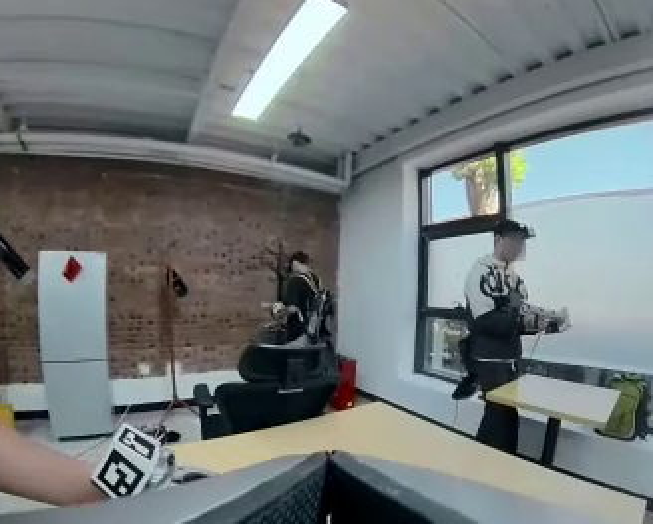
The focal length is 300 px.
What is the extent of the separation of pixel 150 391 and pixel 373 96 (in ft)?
11.593

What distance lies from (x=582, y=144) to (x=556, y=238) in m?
0.794

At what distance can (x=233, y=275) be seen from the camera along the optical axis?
10.870 ft

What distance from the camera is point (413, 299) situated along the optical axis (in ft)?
10.288

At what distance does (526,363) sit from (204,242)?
3374mm

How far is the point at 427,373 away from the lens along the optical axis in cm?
304.1

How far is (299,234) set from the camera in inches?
149.30

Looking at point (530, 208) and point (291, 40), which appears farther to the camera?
point (530, 208)

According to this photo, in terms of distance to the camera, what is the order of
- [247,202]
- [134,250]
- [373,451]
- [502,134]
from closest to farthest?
[373,451]
[502,134]
[134,250]
[247,202]

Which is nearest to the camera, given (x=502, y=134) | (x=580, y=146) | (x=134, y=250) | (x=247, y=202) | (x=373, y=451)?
(x=373, y=451)

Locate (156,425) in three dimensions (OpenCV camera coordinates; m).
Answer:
(-1.571, 1.439, 2.276)

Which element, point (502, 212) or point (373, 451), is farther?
point (502, 212)

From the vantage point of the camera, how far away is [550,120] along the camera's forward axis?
197.7cm

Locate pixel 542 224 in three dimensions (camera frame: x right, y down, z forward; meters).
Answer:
(1.789, -0.364, 2.206)

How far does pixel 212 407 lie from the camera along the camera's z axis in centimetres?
132.6

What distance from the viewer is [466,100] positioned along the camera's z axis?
237.1cm

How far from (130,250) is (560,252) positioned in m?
3.887

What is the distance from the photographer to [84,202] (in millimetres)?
2528

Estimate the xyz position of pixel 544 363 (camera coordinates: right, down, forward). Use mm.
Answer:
(1808, 788, 2056)

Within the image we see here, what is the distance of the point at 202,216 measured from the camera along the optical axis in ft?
10.407

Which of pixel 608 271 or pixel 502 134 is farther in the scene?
pixel 502 134

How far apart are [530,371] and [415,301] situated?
1355 mm

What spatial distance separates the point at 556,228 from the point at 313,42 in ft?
7.219
